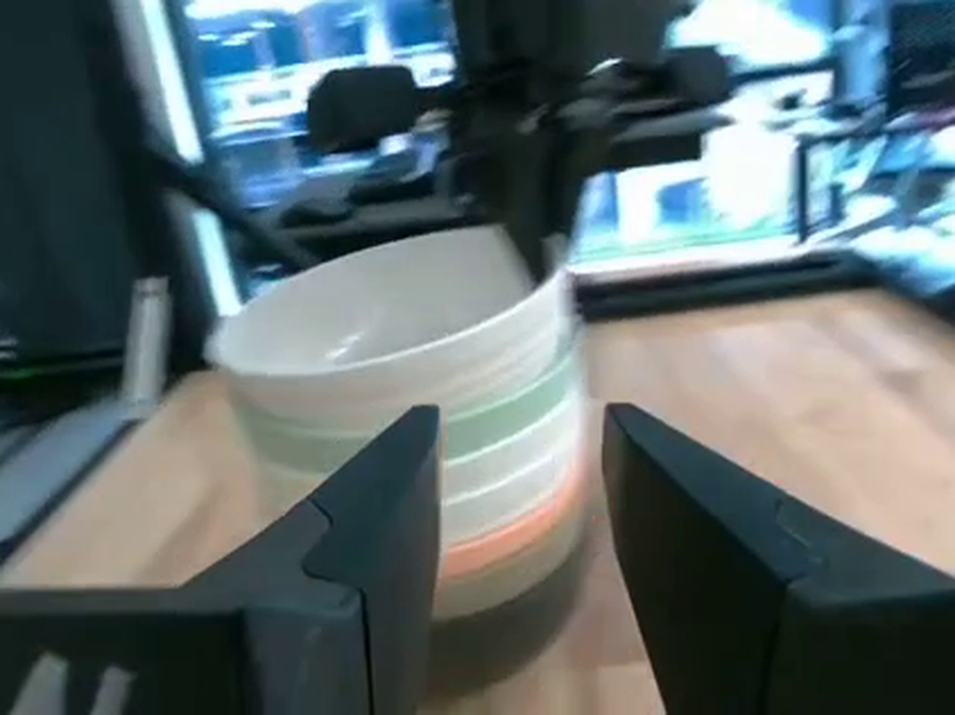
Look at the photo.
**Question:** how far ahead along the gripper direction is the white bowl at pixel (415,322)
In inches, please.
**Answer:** Roughly 9.5 inches

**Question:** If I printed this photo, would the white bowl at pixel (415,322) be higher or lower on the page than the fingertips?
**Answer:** Higher

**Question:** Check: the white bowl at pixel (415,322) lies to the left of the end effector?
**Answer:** Yes

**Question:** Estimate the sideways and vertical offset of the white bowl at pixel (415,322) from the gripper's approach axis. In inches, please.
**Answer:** Left by 1.3 inches, then down by 3.1 inches

